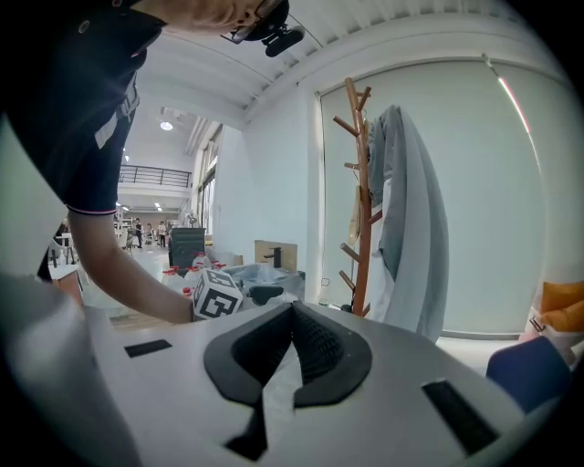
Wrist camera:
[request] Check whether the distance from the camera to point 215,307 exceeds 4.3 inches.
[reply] Yes.
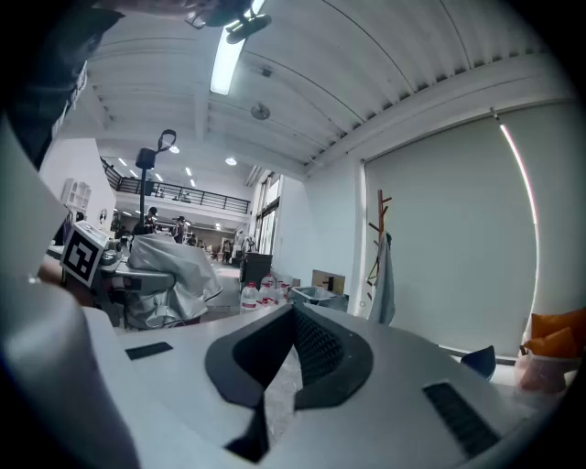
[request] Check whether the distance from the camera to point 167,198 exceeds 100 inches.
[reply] Yes.
